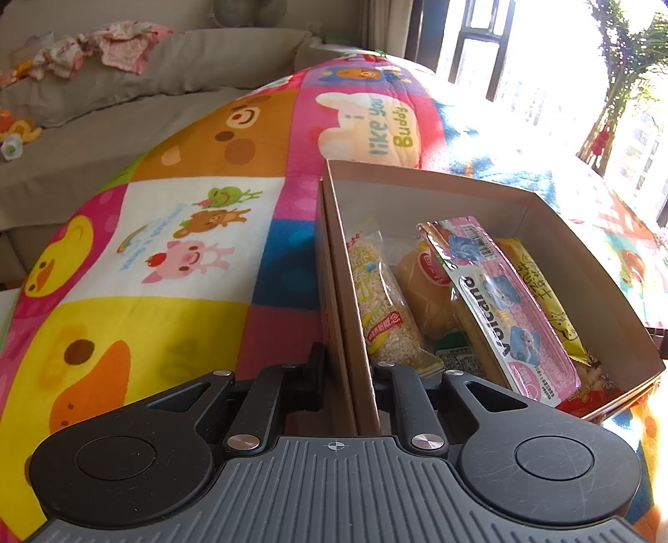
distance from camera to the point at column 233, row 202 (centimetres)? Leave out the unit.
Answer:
29.9
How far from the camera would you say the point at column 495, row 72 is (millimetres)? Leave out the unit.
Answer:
2231
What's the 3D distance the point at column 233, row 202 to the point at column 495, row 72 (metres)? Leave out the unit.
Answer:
3.139
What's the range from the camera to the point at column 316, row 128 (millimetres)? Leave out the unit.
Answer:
348
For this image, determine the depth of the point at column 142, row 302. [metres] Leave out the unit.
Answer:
0.181
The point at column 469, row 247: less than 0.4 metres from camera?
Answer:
yes
